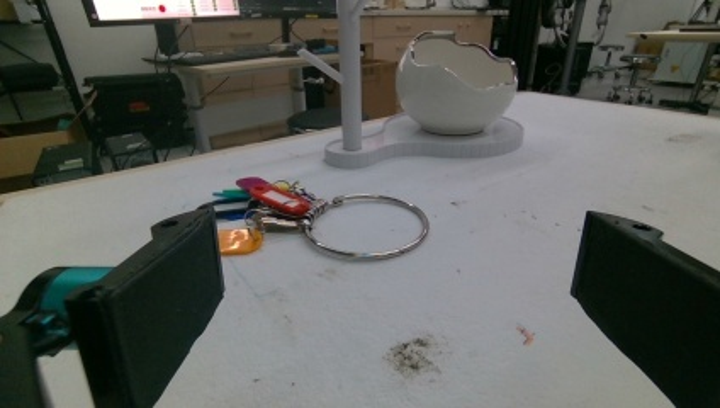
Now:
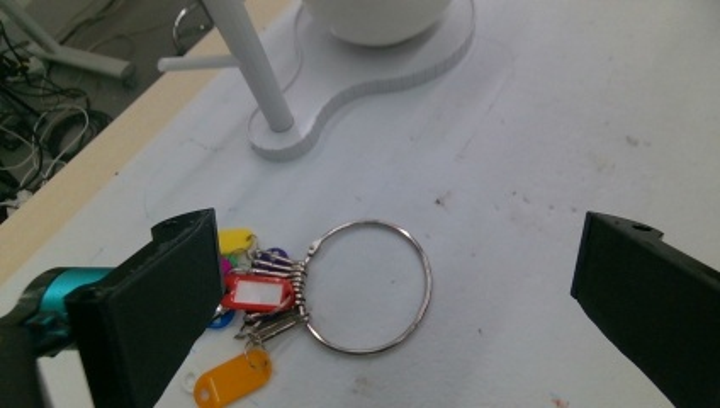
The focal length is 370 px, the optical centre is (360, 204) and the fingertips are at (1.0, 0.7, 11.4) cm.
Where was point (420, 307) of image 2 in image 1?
[409, 246]
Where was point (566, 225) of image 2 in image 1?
[568, 235]
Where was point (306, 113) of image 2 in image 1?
[372, 145]
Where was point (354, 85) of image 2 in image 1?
[414, 143]
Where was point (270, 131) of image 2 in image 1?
[341, 148]
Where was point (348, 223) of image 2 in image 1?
[375, 194]
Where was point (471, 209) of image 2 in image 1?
[480, 212]
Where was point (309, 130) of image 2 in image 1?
[370, 151]
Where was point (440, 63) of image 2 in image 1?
[486, 145]
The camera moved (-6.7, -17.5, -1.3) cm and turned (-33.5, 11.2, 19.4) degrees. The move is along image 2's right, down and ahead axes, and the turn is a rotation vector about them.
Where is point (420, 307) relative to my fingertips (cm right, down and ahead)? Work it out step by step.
In image 1: (409, 246)
Lens distortion: small
With the camera's turn undone = (409, 246) rotated by (33.5, -11.2, -19.4) degrees = (309, 11)
Parallax in y = 11 - 307 = -296 px
Pixels from centre = 11 - 204 = -193 px
Depth = (focal length × move down - pixels from centre × move ahead) / parallax = (370 × (-17.5) - (-193) × (-1.3)) / (-296) = (-6475 - 250.9) / (-296) = -6725.9 / (-296) = 22.7 cm
Right of the camera = (x - centre x) × depth / focal length = (420 - 360) × 22.7 / 370 = 3.7 cm
Down from the camera = (y - centre y) × depth / focal length = (307 - 204) × 22.7 / 370 = 6.3 cm
From the fingertips = (right, down, depth) - fingertips = (3.7, 6.3, 22.7) - (1.0, 0.7, 11.4) = (2.7, 5.6, 11.3) cm
Is that point where the fingertips would close? no
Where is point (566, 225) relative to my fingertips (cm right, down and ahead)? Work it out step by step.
In image 1: (568, 235)
Lens distortion: small
With the camera's turn undone = (568, 235) rotated by (33.5, -11.2, -19.4) degrees = (468, -58)
Parallax in y = -58 - 225 = -283 px
Pixels from centre = -58 - 204 = -262 px
Depth = (focal length × move down - pixels from centre × move ahead) / parallax = (370 × (-17.5) - (-262) × (-1.3)) / (-283) = (-6475 - 340.6) / (-283) = -6815.6 / (-283) = 24.1 cm
Right of the camera = (x - centre x) × depth / focal length = (566 - 360) × 24.1 / 370 = 13.4 cm
Down from the camera = (y - centre y) × depth / focal length = (225 - 204) × 24.1 / 370 = 1.4 cm
From the fingertips = (right, down, depth) - fingertips = (13.4, 1.4, 24.1) - (1.0, 0.7, 11.4) = (12.4, 0.7, 12.7) cm
Is that point where the fingertips would close? no
